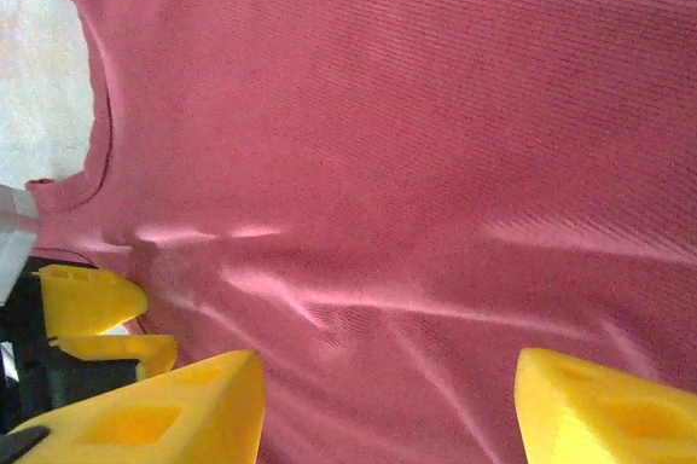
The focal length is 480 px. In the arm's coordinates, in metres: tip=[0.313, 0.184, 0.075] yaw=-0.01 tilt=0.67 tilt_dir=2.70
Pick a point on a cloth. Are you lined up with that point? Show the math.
Cloth: at (408, 145)
Going straight down, the gripper lands at: (511, 276)
Offset right in the image ≈ -0.036 m
Offset up in the image ≈ 0.038 m
Image right, in the arm's axes = (cos(yaw), sin(yaw)) = (cos(-0.01), sin(-0.01)) = (1.000, -0.010)
Image up, in the arm's axes = (-sin(yaw), cos(yaw)) = (0.010, 1.000)
Move = offset right * image right + offset up * image up = -0.036 * (1.000, -0.010) + 0.038 * (0.010, 1.000) = (-0.036, 0.038) m
Goal = tip + move = (0.313, 0.184) + (-0.036, 0.038) = (0.277, 0.222) m
Length of the move = sqrt((-0.036)^2 + 0.038^2) = 0.052 m
Lined up (within 0.02 m)? 0.052 >= 0.02, so no
